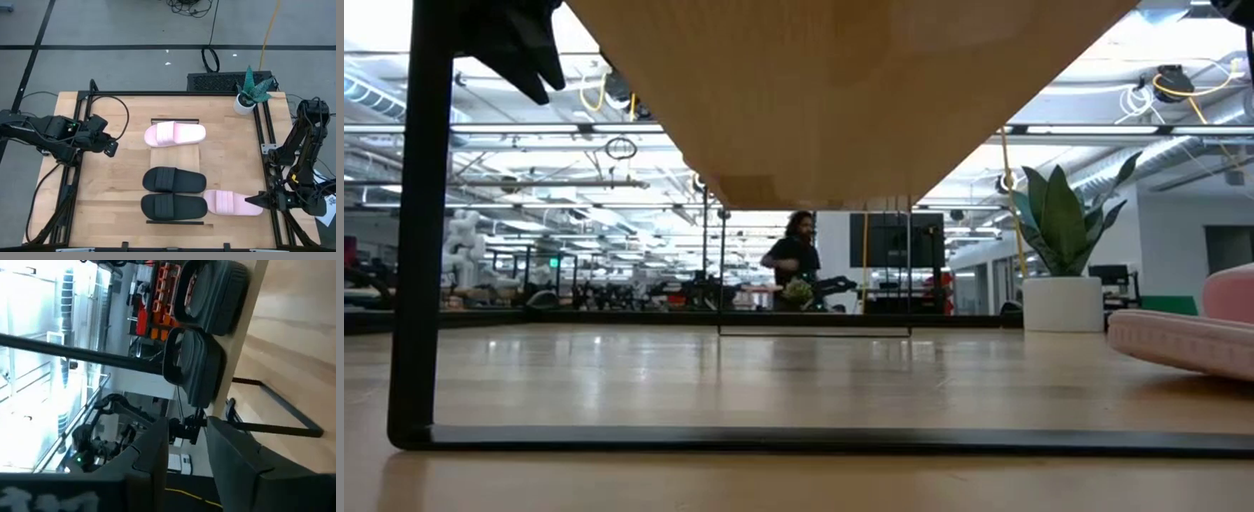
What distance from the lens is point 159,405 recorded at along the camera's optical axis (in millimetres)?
5327

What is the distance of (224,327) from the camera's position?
0.772 ft

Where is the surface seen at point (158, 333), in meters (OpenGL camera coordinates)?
(-0.118, 0.657, -2.840)

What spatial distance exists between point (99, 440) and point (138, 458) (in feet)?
2.50

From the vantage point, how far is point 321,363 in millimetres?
316

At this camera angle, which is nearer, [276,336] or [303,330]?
[303,330]

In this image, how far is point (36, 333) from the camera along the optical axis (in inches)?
149.49

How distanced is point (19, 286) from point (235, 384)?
148.55 inches

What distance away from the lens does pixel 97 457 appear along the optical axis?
728mm

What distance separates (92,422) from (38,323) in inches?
146.88

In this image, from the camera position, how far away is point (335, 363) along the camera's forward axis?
0.947 ft

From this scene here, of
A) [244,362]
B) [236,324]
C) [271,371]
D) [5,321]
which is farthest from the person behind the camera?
[5,321]

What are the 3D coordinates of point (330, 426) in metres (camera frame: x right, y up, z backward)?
(0.199, -0.050, -0.279)

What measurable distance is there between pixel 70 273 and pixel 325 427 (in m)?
4.62

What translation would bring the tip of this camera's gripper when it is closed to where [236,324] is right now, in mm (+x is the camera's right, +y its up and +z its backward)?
(64, 85, -134)

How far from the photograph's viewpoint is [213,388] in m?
0.26

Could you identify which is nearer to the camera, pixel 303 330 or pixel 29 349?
pixel 303 330

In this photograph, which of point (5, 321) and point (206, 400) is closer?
point (206, 400)

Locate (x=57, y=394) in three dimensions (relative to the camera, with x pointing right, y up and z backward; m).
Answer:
(-2.272, -0.179, -4.607)

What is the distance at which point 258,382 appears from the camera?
483 millimetres

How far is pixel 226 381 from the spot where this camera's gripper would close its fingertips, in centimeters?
17.2

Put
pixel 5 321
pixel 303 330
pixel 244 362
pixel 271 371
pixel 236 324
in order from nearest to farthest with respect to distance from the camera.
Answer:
pixel 236 324 < pixel 303 330 < pixel 271 371 < pixel 244 362 < pixel 5 321

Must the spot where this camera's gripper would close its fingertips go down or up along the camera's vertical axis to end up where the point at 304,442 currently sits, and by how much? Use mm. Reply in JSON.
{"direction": "down", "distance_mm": 60}

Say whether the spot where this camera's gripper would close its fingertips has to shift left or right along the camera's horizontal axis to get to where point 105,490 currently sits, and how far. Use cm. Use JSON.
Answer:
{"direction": "left", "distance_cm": 1.9}

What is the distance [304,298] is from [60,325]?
14.507ft

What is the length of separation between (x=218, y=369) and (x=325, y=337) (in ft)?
0.58

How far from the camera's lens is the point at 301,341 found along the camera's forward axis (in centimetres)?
37.1
